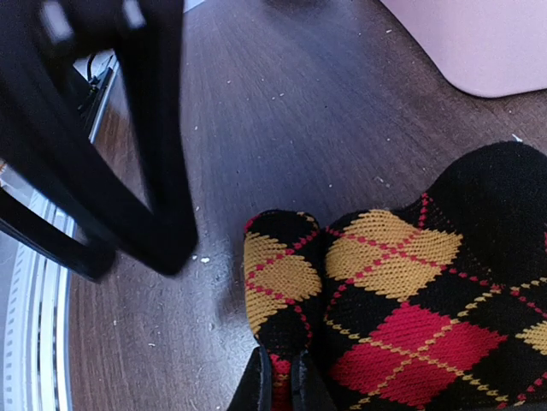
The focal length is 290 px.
Relative to the camera, pixel [58, 360] sits at a depth of 139 mm.
From the lens, pixel [239, 272] is about 124 mm away.
Taking pixel [56, 24] as the reference, pixel [338, 217] is farther away by 84 mm.
